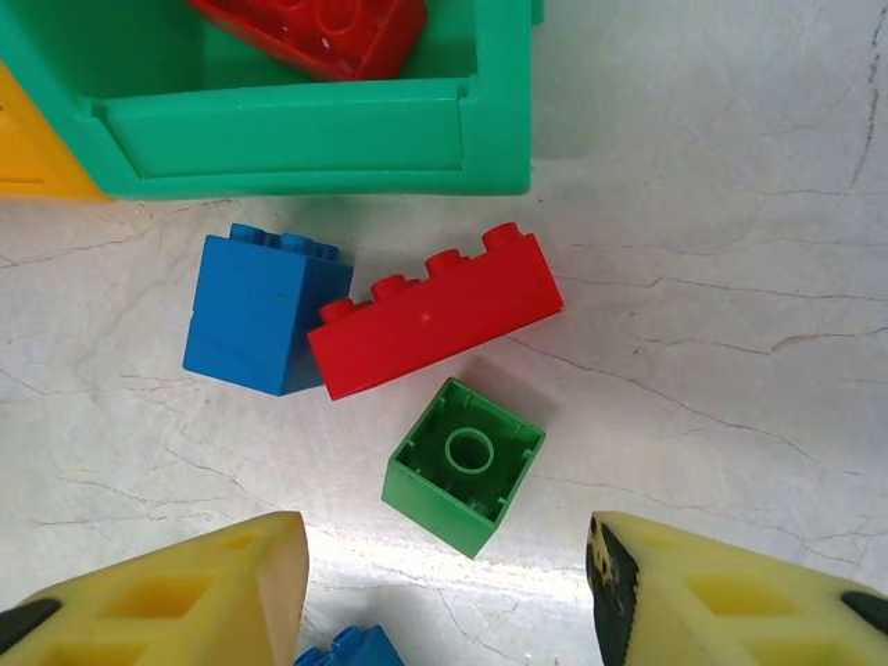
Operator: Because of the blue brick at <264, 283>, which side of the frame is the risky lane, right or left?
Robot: Left
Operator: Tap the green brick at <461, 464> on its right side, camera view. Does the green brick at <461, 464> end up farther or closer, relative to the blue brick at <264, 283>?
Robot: Closer
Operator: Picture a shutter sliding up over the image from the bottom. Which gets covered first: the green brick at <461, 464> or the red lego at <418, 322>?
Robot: The green brick
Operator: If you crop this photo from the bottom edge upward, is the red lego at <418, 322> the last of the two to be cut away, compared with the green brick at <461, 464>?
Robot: Yes
